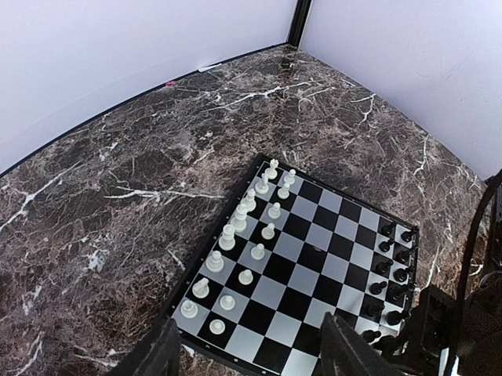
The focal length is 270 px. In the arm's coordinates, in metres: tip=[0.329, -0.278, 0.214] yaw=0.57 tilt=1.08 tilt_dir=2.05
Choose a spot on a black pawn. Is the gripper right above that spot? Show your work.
Black pawn: at (375, 289)
Where the gripper would land: (221, 352)
Error right in the image ≈ 0.185 m
Error up in the image ≈ 0.063 m
Image right, in the arm's axes = (cos(yaw), sin(yaw)) = (cos(0.57), sin(0.57)) = (0.842, 0.540)
Image up, in the arm's axes = (-sin(yaw), cos(yaw)) = (-0.540, 0.842)
Move = error right × image right + error up × image up = 0.185 × (0.842, 0.540) + 0.063 × (-0.540, 0.842) = (0.122, 0.153) m
New position = tip + move = (0.329, -0.278) + (0.122, 0.153) = (0.451, -0.125) m
Distance to move = √(0.122² + 0.153²) = 0.196 m
Lined up (within 0.02 m)? 0.196 ≥ 0.02, so no
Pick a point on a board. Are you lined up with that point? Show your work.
Board: at (314, 272)
Where the gripper would land: (221, 352)
Error right in the image ≈ 0.109 m
Error up in the image ≈ 0.092 m
Image right, in the arm's axes = (cos(yaw), sin(yaw)) = (cos(0.57), sin(0.57)) = (0.842, 0.540)
Image up, in the arm's axes = (-sin(yaw), cos(yaw)) = (-0.540, 0.842)
Move = error right × image right + error up × image up = 0.109 × (0.842, 0.540) + 0.092 × (-0.540, 0.842) = (0.042, 0.136) m
New position = tip + move = (0.329, -0.278) + (0.042, 0.136) = (0.371, -0.142) m
Distance to move = √(0.042² + 0.136²) = 0.142 m
Lined up (within 0.02 m)? 0.142 ≥ 0.02, so no
